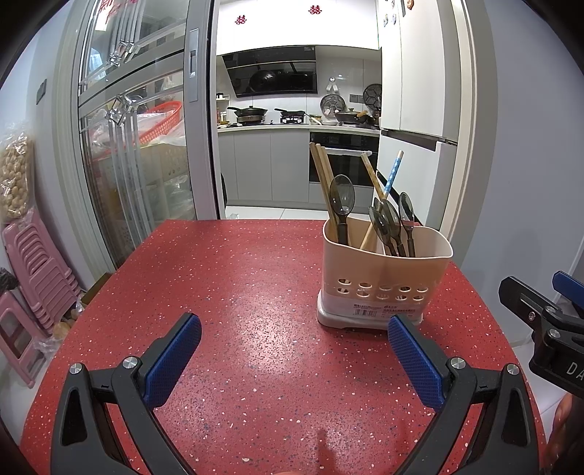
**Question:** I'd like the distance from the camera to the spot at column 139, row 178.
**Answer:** 23.7 inches.

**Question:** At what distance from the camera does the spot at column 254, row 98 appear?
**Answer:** 79.1 inches.

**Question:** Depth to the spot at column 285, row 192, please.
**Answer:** 80.3 inches.

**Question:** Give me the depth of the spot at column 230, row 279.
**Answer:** 15.1 inches.

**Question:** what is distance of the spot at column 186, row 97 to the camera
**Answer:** 17.0 inches.

